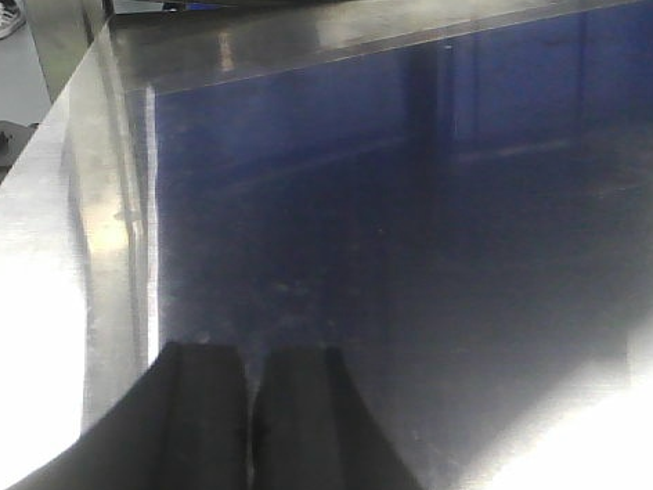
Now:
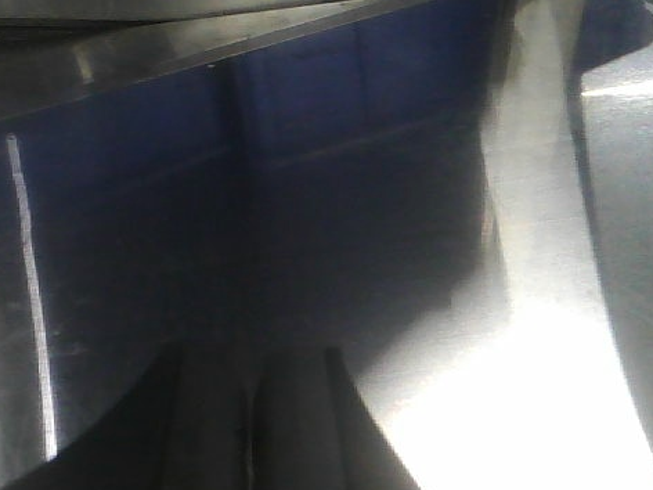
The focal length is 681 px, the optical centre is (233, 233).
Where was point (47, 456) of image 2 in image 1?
hidden
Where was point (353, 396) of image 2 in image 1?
on the gripper
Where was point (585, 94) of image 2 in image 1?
out of view
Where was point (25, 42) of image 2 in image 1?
[237, 9]
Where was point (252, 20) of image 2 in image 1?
[477, 0]
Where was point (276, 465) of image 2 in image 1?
on the gripper
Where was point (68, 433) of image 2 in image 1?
hidden
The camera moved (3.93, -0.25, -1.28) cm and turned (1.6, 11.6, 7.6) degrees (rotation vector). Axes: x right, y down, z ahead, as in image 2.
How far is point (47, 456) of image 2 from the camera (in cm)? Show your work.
Match in image 1: hidden, so can't triangulate
Depth ≈ 22.2 cm
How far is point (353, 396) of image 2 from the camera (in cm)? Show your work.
Match in image 1: it moves with the camera, so can't triangulate
Depth ≈ 9.4 cm
